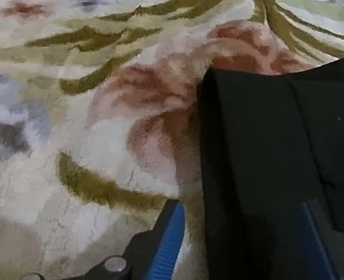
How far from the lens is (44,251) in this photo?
140 mm

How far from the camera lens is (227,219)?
5.87 inches

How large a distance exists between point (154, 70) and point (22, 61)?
12.0cm

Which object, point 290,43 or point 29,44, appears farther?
point 290,43

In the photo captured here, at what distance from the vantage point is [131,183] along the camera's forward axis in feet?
0.58

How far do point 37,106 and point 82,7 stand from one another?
0.16 metres

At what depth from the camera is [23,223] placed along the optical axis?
0.15 metres

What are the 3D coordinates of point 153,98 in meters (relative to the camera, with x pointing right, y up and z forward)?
(-0.015, 0.032, 0.233)

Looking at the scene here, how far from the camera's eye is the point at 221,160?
6.85 inches

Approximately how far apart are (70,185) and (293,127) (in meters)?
0.14

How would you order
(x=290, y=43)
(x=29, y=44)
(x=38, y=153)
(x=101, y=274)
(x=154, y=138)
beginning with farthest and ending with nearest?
1. (x=290, y=43)
2. (x=29, y=44)
3. (x=154, y=138)
4. (x=38, y=153)
5. (x=101, y=274)

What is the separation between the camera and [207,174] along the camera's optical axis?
0.565ft

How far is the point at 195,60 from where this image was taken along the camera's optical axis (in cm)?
26.6

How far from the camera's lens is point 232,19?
0.31 m

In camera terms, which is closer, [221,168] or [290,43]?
[221,168]

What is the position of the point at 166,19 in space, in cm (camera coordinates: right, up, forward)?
(-1.0, 13.2, 31.3)

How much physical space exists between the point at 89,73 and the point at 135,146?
9.0 cm
